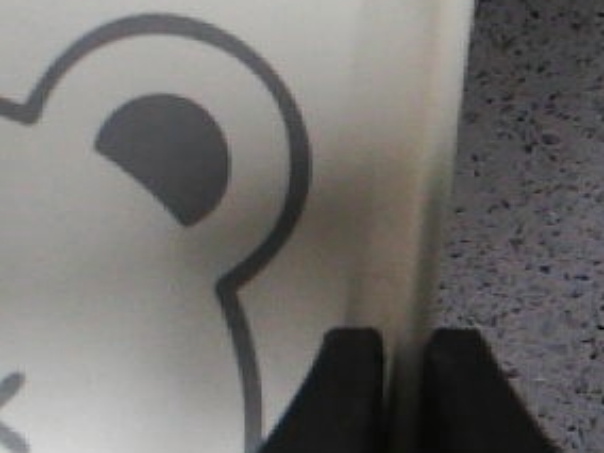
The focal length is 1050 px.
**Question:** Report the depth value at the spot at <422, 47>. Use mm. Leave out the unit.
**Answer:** 136

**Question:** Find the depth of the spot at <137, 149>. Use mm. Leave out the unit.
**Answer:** 136

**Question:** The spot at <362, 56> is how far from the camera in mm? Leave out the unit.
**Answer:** 135

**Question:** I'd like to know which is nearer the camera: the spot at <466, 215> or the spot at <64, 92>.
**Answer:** spot at <64, 92>

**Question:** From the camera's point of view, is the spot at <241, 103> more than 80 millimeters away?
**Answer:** Yes.

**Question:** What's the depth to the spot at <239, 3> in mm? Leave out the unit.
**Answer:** 135

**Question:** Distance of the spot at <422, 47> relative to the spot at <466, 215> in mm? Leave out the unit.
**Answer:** 135

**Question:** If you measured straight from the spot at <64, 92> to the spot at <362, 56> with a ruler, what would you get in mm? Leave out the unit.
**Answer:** 38

